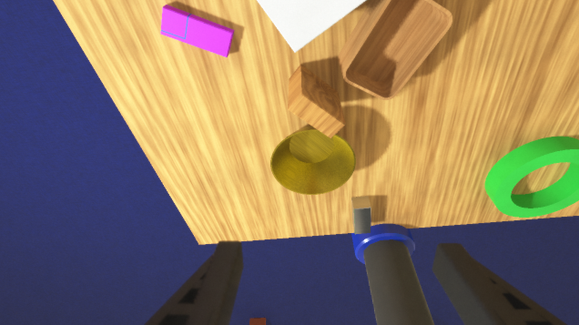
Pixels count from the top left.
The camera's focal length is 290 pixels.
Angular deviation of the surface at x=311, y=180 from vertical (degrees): 28
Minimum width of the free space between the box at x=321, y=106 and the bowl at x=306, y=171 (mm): 8
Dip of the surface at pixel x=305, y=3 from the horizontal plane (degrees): 0
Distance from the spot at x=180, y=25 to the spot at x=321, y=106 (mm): 139
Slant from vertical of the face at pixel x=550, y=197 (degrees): 0
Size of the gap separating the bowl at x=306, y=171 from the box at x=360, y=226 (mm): 62
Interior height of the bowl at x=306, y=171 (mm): 34
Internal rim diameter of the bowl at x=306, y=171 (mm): 88
